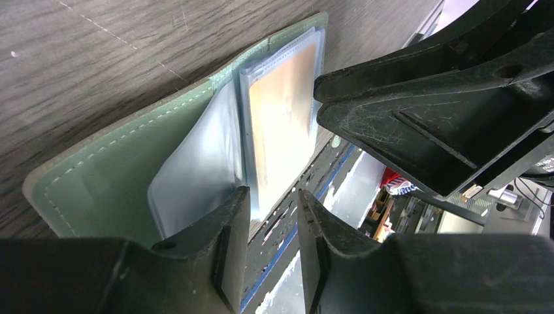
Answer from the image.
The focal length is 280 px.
The card holder seen at (85,189) within 4 centimeters of the fingers' ends?
no
